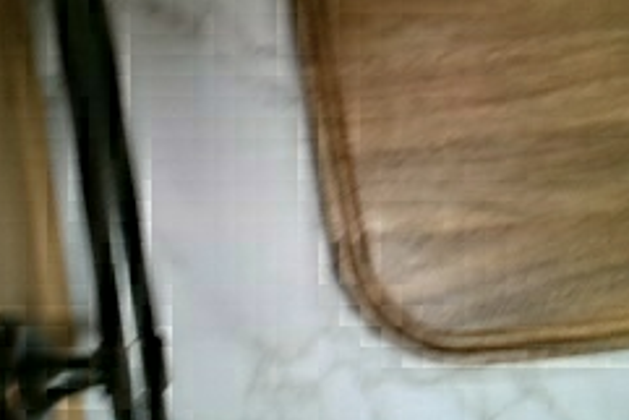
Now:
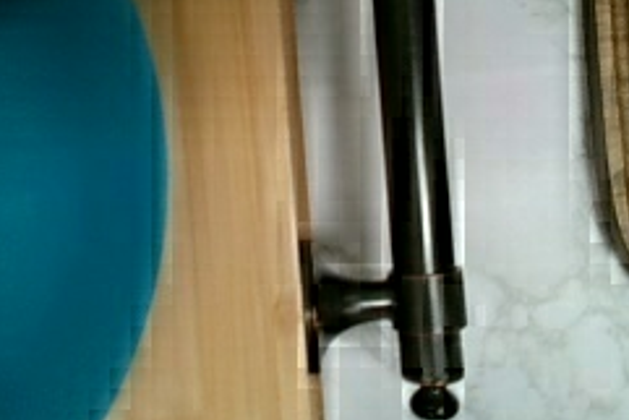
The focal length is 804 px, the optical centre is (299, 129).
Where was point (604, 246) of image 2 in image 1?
[346, 305]
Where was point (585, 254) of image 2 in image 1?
[331, 313]
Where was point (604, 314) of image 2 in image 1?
[350, 366]
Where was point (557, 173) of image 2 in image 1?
[298, 244]
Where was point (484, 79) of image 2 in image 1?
[228, 166]
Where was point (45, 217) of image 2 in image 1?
out of view
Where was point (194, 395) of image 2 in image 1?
out of view
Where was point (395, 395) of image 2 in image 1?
out of view
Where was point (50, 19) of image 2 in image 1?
out of view
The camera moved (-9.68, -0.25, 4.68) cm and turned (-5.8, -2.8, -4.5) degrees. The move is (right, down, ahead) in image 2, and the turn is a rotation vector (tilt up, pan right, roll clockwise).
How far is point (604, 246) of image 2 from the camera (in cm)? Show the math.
Match in image 1: (346, 305)
Lens distortion: small
Without the rotation = (346, 305) rotated by (5.8, 2.8, 4.5) degrees = (374, 226)
Disparity in x = 374 - 604 = -230 px
Pixels from centre = 374 - 299 = 75 px
Depth = (focal length × move right - pixels from centre × move ahead) / disparity = (804 × (-9.68) - 75 × 4.68) / (-230) = (-7782.72 - 351) / (-230) = -8133.72 / (-230) = 35.4 cm
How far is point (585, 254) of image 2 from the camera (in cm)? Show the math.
Match in image 1: (331, 313)
Lens distortion: small
Without the rotation = (331, 313) rotated by (5.8, 2.8, 4.5) degrees = (358, 233)
Disparity in x = 358 - 585 = -227 px
Pixels from centre = 358 - 299 = 59 px
Depth = (focal length × move right - pixels from centre × move ahead) / disparity = (804 × (-9.68) - 59 × 4.68) / (-227) = (-7782.72 - 276.12) / (-227) = -8058.84 / (-227) = 35.5 cm
